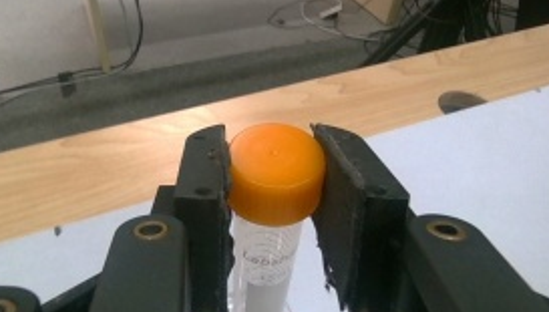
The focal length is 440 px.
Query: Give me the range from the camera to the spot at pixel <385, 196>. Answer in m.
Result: 0.078 metres.
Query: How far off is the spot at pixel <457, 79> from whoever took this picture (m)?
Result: 0.436 metres.
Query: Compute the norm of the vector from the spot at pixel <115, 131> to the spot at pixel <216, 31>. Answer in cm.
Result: 144.9 centimetres.
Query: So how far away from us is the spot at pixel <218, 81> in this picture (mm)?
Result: 1470 millimetres.
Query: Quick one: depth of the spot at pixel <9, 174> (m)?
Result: 0.299 metres.
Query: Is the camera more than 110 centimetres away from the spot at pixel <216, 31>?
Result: Yes.
